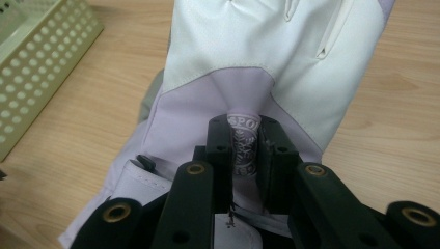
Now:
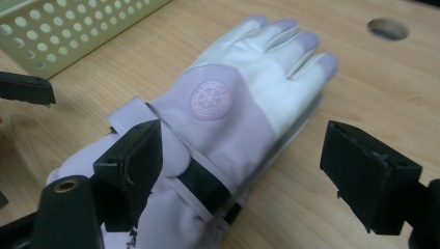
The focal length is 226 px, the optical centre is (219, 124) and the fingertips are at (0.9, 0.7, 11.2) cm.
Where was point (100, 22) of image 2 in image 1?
[39, 83]
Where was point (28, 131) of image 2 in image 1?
[4, 208]
